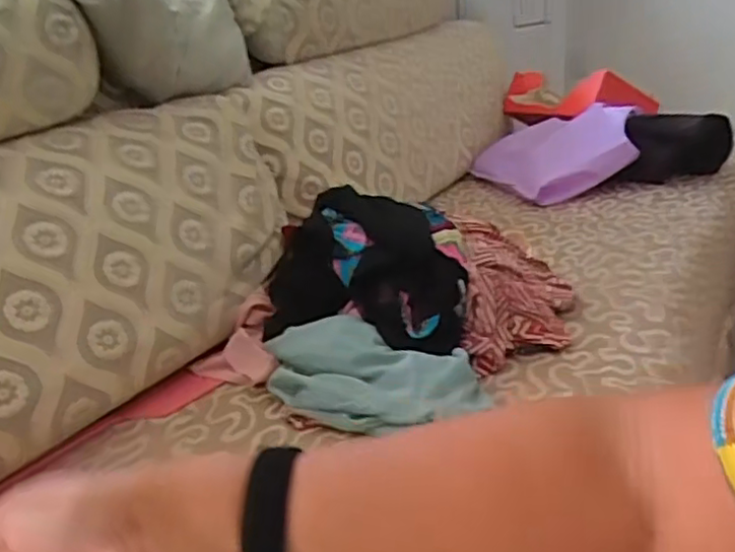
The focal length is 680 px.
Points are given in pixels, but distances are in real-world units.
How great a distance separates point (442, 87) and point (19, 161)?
68.9 cm

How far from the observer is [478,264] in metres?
0.793

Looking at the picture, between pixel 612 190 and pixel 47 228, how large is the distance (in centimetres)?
85.0

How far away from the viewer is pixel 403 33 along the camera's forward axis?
1.164 meters

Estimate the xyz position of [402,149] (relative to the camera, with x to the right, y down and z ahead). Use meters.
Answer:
(0.059, -0.214, 1.145)

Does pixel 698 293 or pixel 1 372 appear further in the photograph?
pixel 698 293

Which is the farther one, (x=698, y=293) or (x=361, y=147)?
(x=361, y=147)

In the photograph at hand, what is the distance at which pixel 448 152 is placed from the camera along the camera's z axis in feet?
4.103

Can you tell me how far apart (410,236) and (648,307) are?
1.063 feet

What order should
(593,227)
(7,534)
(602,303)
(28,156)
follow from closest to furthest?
1. (7,534)
2. (28,156)
3. (602,303)
4. (593,227)

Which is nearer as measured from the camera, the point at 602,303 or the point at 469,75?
the point at 602,303

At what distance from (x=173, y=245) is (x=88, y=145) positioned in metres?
0.157

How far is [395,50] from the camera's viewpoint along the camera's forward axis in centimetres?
115.8

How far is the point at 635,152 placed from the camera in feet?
3.608

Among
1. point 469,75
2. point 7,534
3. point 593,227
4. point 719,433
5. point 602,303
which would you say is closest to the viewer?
point 719,433

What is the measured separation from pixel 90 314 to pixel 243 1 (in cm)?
59.2

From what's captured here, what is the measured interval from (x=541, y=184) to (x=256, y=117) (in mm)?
482

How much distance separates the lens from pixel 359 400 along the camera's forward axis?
0.691 m

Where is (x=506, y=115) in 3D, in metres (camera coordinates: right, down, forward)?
(0.267, -0.311, 1.308)

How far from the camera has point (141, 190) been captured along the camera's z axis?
32.30 inches

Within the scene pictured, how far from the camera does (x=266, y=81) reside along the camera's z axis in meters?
1.049

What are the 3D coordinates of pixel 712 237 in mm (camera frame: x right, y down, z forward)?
(502, -55, 987)

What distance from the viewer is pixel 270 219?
930 millimetres
